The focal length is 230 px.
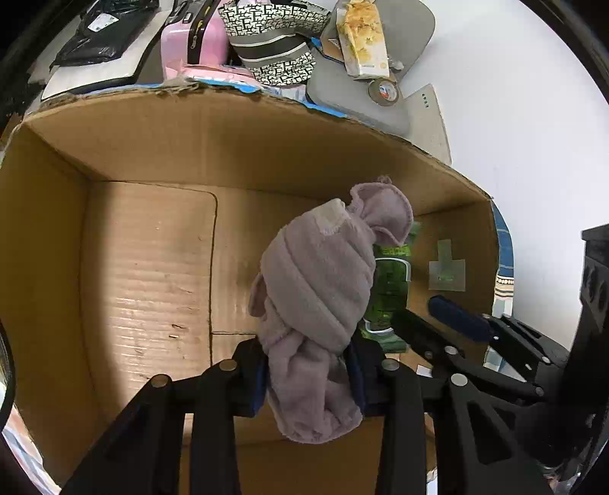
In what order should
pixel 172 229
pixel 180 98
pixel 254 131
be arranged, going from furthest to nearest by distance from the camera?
pixel 172 229 > pixel 254 131 > pixel 180 98

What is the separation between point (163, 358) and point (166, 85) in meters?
0.190

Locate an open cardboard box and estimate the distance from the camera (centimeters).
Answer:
(144, 266), 15.2 centimeters

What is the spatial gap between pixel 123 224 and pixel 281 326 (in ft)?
0.510

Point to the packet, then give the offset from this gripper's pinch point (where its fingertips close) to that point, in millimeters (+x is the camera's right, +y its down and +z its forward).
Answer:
[389, 290], offset (66, -10, 41)

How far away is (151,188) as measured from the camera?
151mm

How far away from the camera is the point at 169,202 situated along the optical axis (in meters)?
0.159

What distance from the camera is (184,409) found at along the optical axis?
0.062 metres

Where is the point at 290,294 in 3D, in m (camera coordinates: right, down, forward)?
(-0.005, 0.013, 0.082)

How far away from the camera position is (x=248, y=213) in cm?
18.5

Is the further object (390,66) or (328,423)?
(390,66)

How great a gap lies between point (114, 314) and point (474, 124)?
88.7cm

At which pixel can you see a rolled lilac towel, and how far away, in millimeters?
(319, 305), 82 millimeters

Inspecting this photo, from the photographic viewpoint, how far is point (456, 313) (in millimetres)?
136

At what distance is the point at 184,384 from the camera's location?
0.068 metres

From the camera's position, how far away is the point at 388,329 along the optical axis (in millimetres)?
176

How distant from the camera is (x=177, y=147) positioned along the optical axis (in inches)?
4.36

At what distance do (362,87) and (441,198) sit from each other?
28.18 inches

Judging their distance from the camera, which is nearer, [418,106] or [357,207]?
[357,207]

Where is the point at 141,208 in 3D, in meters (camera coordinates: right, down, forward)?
(-0.129, -0.039, 0.149)
